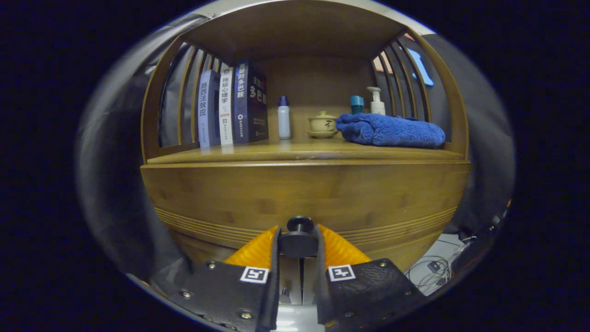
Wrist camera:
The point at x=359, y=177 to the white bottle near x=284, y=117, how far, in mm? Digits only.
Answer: 313
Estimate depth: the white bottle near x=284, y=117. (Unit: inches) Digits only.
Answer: 14.9
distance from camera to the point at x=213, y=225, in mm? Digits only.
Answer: 162
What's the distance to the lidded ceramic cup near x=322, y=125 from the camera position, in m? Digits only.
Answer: 0.364
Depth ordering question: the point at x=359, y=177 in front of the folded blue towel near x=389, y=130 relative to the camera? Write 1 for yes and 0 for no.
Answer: 1
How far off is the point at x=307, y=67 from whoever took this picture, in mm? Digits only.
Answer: 406
